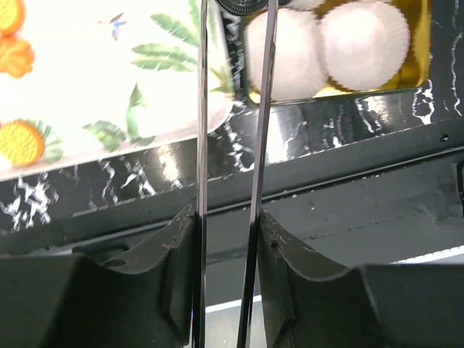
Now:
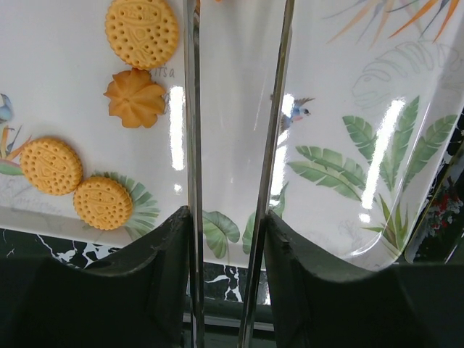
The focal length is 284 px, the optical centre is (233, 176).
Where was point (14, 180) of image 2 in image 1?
out of view
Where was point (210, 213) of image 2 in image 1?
[96, 124]
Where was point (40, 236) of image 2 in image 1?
out of view
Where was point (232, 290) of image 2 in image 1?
[143, 185]
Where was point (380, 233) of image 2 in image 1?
[220, 91]
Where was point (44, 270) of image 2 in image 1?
on the gripper
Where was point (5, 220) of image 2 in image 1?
out of view
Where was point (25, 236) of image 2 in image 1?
out of view
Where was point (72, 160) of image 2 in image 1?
out of view
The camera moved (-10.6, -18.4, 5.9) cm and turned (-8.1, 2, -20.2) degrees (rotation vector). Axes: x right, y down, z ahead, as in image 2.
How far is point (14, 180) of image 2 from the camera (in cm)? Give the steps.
Match in image 1: out of view, so can't triangulate
Depth by eye ≈ 24.0 cm
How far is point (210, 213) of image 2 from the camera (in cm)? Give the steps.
Match in image 1: (96, 124)
Lens distortion: small
Without the rotation = (96, 124) rotated by (8.1, -2, 20.2) degrees = (112, 31)
Disparity in y = 31 - 213 = -182 px
Pixels from centre = 31 - 176 = -145 px
Depth = (focal length × move down - pixels from centre × move ahead) / disparity = (284 × (-18.4) - (-145) × 5.9) / (-182) = (-5225.6 - (-855.5)) / (-182) = -4370.1 / (-182) = 24.0 cm
